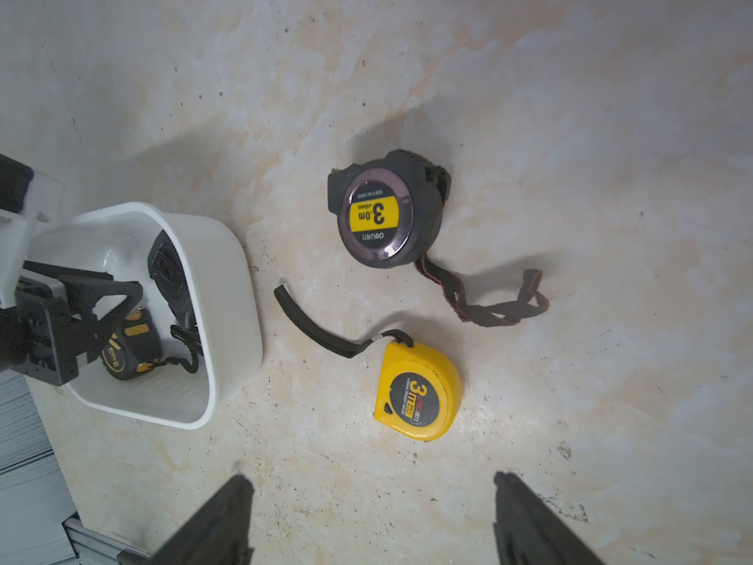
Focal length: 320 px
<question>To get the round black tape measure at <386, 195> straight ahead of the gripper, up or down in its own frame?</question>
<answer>Up.</answer>
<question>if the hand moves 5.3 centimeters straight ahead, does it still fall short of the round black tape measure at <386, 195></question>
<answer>Yes.</answer>
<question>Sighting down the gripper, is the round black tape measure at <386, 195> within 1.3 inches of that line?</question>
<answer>No.</answer>
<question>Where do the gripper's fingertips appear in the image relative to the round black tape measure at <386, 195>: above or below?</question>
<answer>Below.</answer>
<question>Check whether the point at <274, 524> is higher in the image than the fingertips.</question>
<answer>No.</answer>
